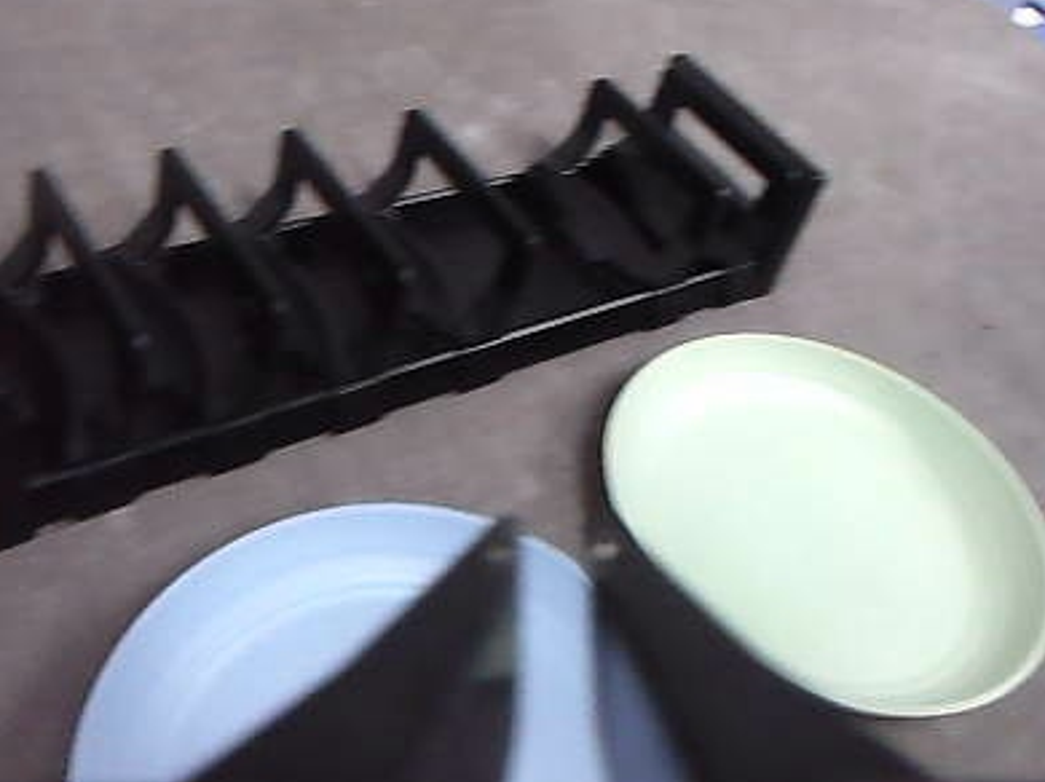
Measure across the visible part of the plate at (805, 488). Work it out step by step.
Real span ~ 20.0 cm
Edge pixels: (664, 354), (1018, 682)
Span in the image = sqrt((1018 - 664)**2 + (682 - 354)**2) = 483 px
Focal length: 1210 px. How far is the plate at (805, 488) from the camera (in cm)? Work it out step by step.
Depth = focal length * real span / span in the image = 1210 * 20.0 / 483 = 50.1 cm
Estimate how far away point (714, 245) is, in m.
0.622
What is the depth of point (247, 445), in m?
0.479
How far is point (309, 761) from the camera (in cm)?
8.1
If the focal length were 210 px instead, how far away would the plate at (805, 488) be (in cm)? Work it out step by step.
Depth = focal length * real span / span in the image = 210 * 20.0 / 483 = 8.7 cm
